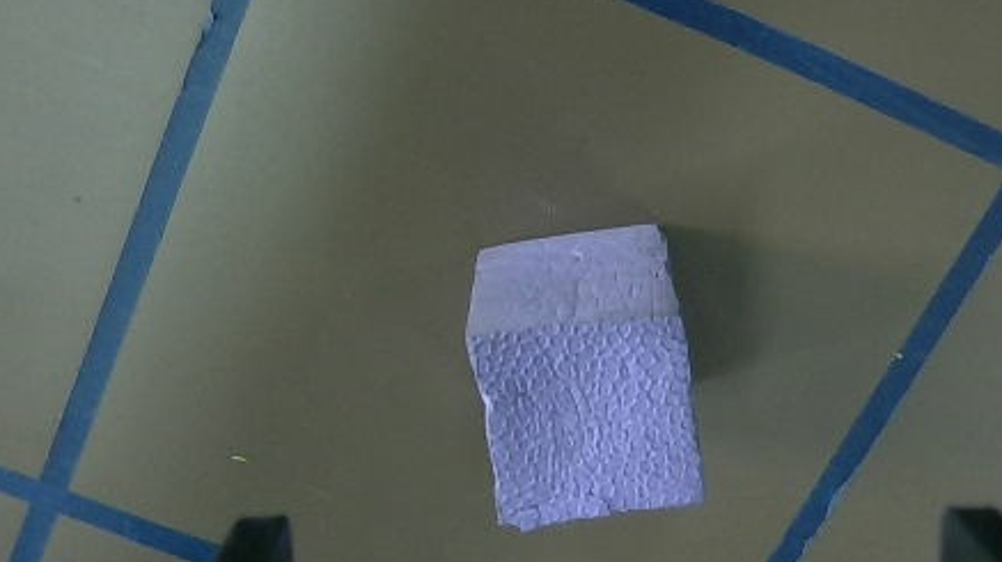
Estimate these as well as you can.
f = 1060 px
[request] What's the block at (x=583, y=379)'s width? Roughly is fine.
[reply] 0.05 meters.
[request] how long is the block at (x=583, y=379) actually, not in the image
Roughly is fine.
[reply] 0.08 meters.
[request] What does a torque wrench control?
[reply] A torque wrench controls how much turning force is applied to a fastener.
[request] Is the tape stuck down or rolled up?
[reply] The tape is stuck down flat in long strips.
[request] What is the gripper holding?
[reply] The gripper isn't holding anything.
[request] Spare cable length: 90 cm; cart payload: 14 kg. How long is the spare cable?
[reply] The spare cable is 90 cm long.
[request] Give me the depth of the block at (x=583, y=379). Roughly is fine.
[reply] 0.27 meters.
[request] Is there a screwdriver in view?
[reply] No, there is no screwdriver in view.
